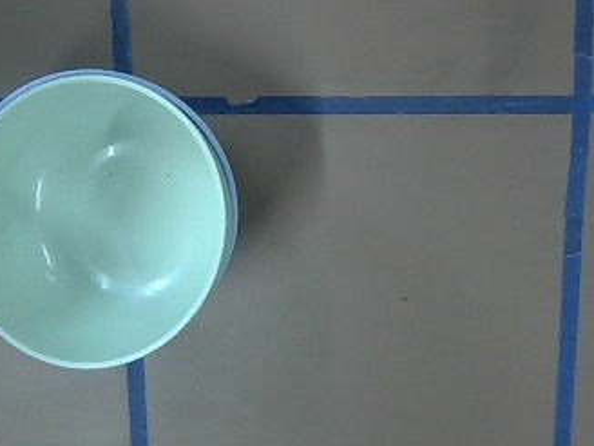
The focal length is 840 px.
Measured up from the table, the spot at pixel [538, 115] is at 0.0 centimeters.
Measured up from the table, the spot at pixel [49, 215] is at 1.7 centimeters.
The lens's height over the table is 44.6 centimeters.
